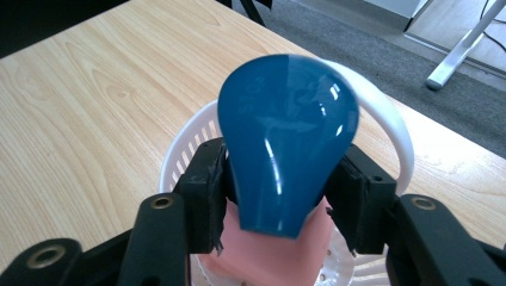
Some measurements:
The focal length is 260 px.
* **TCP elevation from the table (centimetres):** 11.4
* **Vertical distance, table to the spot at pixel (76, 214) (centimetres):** 0.0
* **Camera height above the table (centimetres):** 21.4
